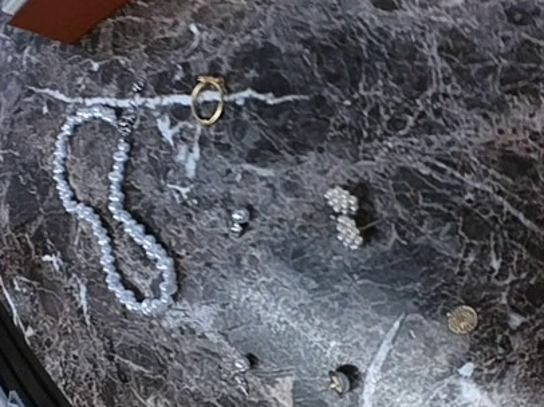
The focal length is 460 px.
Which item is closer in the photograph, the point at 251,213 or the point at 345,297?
the point at 345,297

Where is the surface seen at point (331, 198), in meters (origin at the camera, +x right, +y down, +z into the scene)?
(0.022, -0.002, 0.169)

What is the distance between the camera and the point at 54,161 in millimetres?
307

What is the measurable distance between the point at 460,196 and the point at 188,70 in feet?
0.50

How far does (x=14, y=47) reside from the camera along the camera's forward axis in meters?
0.39

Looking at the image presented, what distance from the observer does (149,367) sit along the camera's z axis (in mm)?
234

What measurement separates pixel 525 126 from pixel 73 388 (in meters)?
0.31

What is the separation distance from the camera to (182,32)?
9.40 inches

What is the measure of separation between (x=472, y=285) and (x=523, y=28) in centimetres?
9.5

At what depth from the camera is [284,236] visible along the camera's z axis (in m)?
0.19

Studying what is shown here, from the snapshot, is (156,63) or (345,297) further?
(156,63)

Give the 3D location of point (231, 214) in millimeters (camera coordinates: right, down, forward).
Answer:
(-18, 5, 207)

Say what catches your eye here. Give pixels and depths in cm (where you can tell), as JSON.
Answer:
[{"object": "beaded cluster earring", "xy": [343, 217], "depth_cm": 16.5}, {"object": "gold ring", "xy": [209, 102]}, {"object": "white pearl strand", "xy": [107, 209]}]

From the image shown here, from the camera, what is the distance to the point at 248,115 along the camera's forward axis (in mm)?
206

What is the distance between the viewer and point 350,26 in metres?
0.18

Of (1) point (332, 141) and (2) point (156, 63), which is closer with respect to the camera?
(1) point (332, 141)

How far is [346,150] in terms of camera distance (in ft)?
0.58

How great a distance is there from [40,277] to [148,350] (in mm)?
130
